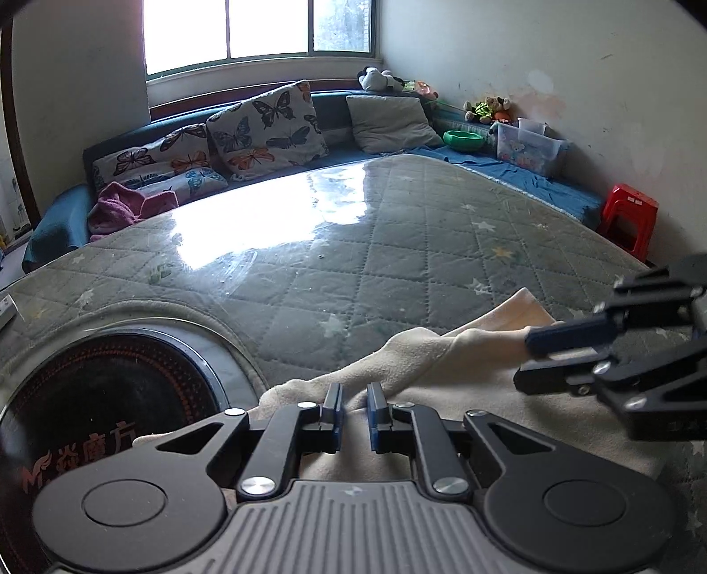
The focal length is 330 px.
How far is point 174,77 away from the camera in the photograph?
71.52 inches

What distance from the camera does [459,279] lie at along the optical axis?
281 mm

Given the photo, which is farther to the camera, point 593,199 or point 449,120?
point 449,120

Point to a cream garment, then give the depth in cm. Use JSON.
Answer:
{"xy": [464, 390], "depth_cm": 16.4}

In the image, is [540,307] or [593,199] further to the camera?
[593,199]

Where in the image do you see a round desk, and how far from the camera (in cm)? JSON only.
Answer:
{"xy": [398, 248], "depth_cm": 32.1}

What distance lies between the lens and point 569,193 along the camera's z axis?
1.521 metres

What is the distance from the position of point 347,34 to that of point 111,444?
3.466 meters

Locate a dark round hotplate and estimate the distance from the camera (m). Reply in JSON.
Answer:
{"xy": [100, 399], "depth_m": 0.173}

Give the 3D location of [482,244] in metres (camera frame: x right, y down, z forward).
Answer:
(0.139, -0.047, 0.335)

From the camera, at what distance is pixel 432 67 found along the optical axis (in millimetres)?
2348

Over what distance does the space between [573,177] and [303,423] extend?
7.856ft

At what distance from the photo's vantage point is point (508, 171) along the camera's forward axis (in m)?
1.715

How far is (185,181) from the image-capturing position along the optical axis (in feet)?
4.424

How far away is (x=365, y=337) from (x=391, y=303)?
0.138 ft

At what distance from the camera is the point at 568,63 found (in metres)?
1.423

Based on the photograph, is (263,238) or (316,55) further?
(316,55)

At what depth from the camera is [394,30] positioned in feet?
8.011

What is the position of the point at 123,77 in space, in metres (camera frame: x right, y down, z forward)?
(-1.260, -1.190, 1.212)

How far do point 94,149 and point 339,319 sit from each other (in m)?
1.852
